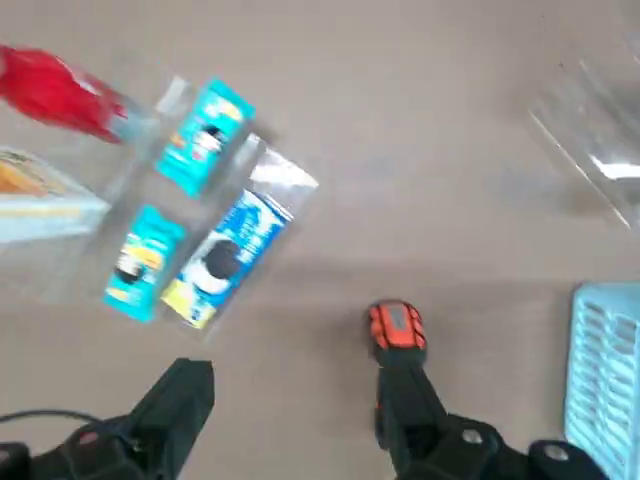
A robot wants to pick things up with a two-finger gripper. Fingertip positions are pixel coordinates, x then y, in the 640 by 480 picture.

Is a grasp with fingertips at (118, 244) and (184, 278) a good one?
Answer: Yes

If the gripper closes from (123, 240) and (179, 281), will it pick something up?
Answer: Yes

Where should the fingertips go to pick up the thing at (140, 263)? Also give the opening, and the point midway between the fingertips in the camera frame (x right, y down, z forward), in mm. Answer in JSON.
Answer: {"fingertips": [[119, 240], [179, 286]], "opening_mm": 90, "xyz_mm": [-209, 24, 464]}

